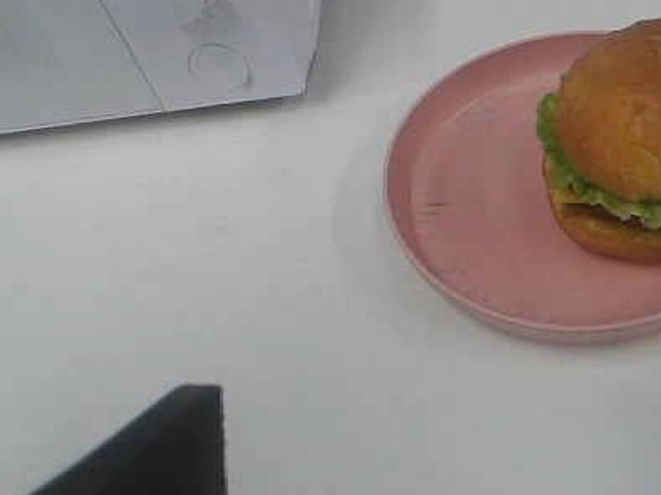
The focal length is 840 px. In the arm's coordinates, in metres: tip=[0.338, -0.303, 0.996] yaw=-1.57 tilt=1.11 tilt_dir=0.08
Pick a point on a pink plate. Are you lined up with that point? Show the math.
Pink plate: pixel (473, 213)
Where the gripper would land, going straight down: below the picture
Error right in the picture ≈ -0.020 m
Error up in the picture ≈ 0.253 m
Picture right, in the arm's axes = (cos(yaw), sin(yaw)) = (cos(-1.57), sin(-1.57)) = (0.001, -1.000)
Picture up, in the arm's axes = (-sin(yaw), cos(yaw)) = (1.000, 0.001)
Move = error right · picture right + error up · picture up = -0.020 · (0.001, -1.000) + 0.253 · (1.000, 0.001) = (0.253, 0.020) m
New position = tip + move = (0.338, -0.303) + (0.253, 0.020) = (0.591, -0.283) m
Distance to move = √(0.253² + 0.020²) = 0.254 m
Lined up (within 0.02 m)? 0.254 ≥ 0.02, so no
